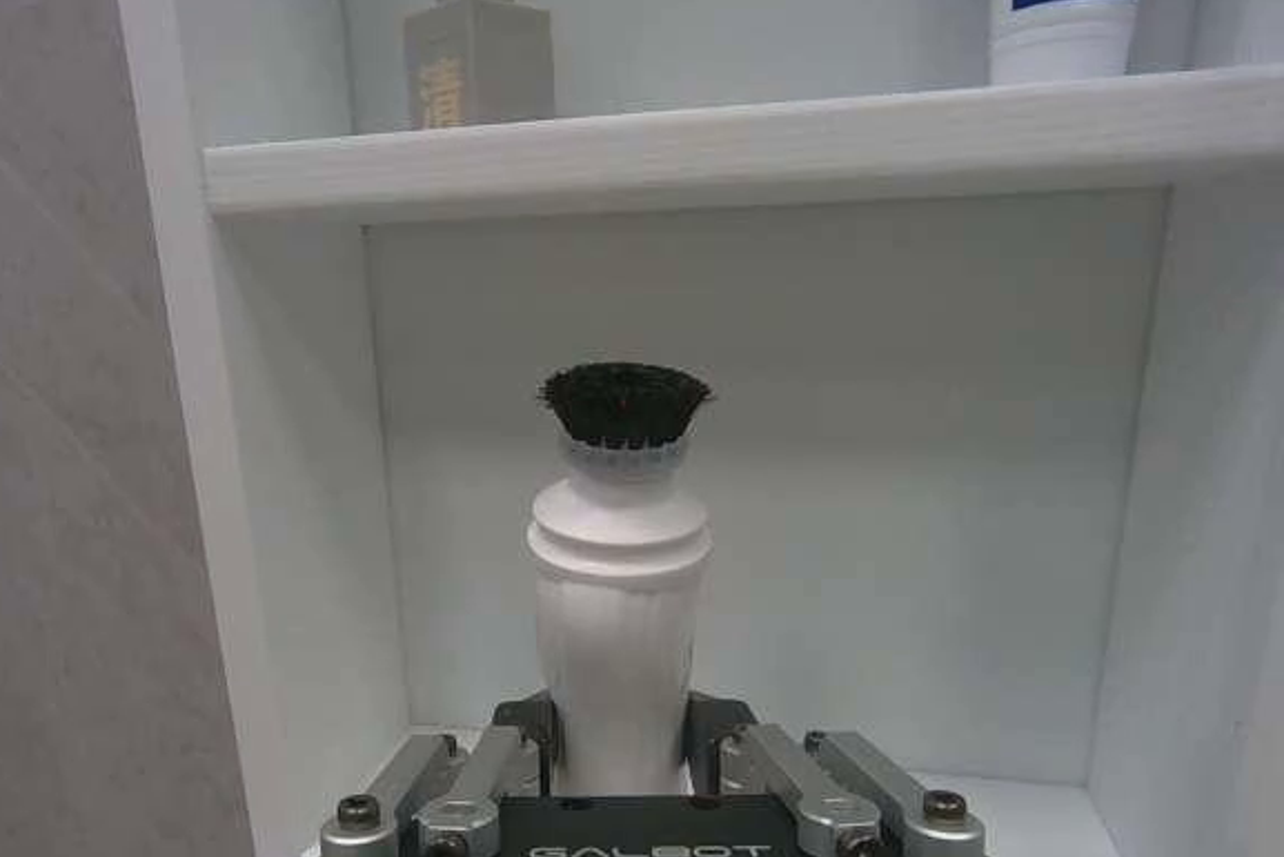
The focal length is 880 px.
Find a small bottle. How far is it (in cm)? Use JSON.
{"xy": [479, 50], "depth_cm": 24.6}
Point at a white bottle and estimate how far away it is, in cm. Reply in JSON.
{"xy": [1064, 27], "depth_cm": 21.8}
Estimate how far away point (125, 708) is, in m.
0.391
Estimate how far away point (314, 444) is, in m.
0.279
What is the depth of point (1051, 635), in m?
0.292
